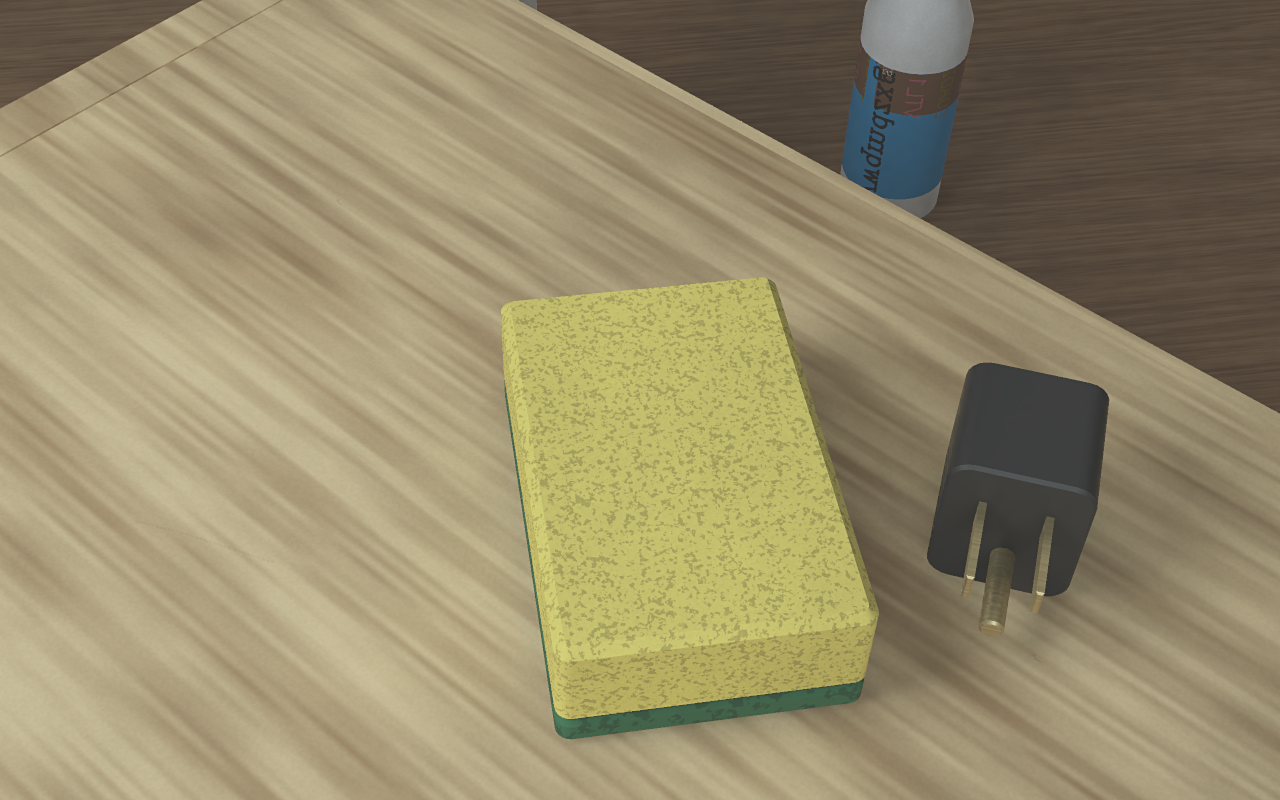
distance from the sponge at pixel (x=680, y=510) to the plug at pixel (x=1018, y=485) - 6.3cm
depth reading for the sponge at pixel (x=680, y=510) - 30.9cm
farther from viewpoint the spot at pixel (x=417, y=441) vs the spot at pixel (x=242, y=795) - the spot at pixel (x=417, y=441)
